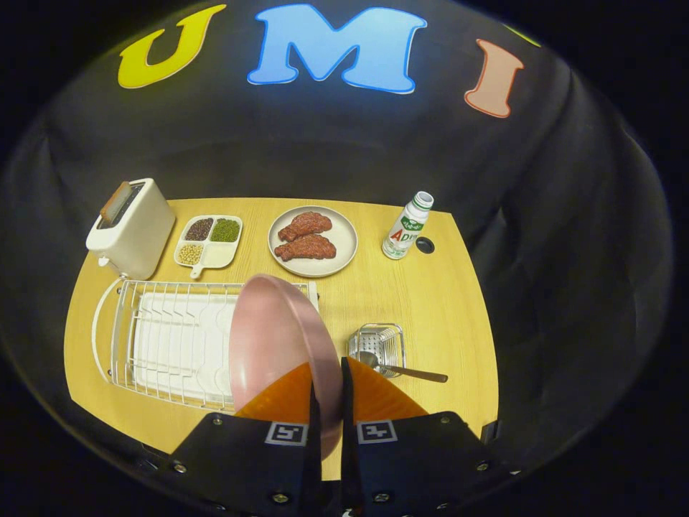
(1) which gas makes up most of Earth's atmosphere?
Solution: Nitrogen makes up most of it, at about 78 percent.
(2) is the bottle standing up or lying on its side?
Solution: The bottle is standing upright.
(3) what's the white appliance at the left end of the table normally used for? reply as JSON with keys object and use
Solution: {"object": "toaster", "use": "toasting slices of bread"}
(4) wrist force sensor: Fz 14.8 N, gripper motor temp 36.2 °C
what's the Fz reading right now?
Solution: Fz is reading 14.8 N.
(5) Nearer to camera: the wooden table at pixel column 440, row 301, or the rack at pixel column 167, row 340?
Solution: The rack.
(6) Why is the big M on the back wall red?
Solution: The big M isn't red, it's blue.
